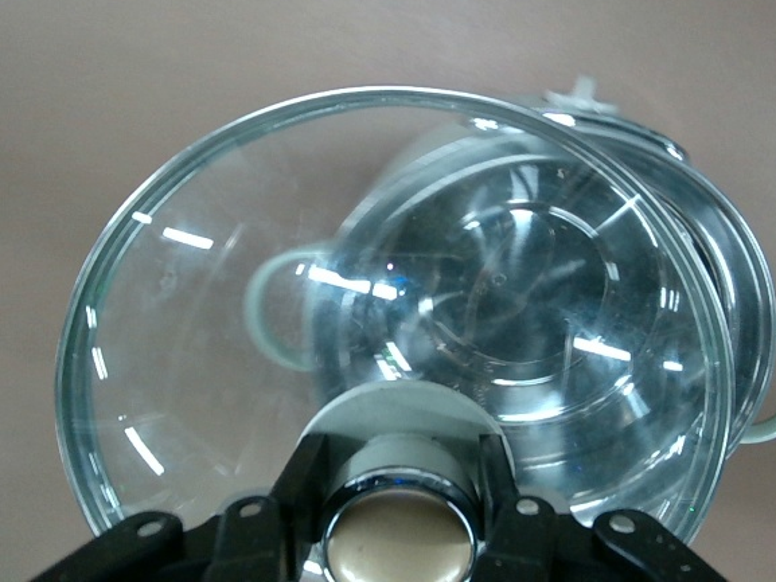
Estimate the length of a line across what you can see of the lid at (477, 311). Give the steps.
Real size ~ 22.7 cm
Endpoints: (69, 306), (723, 315)
Apparent size = sqrt((723 - 69)**2 + (315 - 306)**2) = 654 px
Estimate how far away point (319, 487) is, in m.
0.144
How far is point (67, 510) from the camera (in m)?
0.476
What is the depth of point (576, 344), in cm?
22.8
